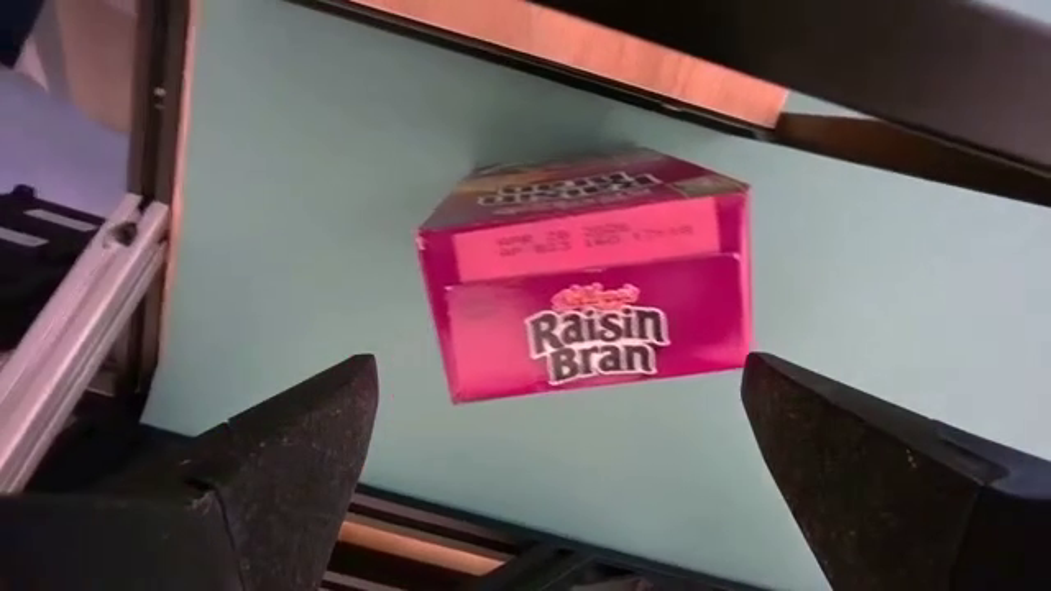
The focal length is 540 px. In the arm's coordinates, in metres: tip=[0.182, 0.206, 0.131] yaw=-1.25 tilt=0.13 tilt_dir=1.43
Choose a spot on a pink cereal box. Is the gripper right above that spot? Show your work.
Pink cereal box: at (587, 296)
Going straight down, the gripper lands at: (577, 359)
Offset right in the image ~ 0.002 m
Offset up in the image ~ 0.015 m
Image right, in the arm's axes = (cos(yaw), sin(yaw)) = (cos(-1.25), sin(-1.25)) = (0.315, -0.949)
Image up, in the arm's axes = (-sin(yaw), cos(yaw)) = (0.949, 0.315)
Move = offset right * image right + offset up * image up = 0.002 * (0.315, -0.949) + 0.015 * (0.949, 0.315) = (0.015, 0.003) m
Target = tip + move = (0.182, 0.206) + (0.015, 0.003) = (0.197, 0.209) m
Length of the move = sqrt(0.015**2 + 0.003**2) = 0.015 m
Lined up (within 0.02 m)? 0.015 < 0.02, so yes
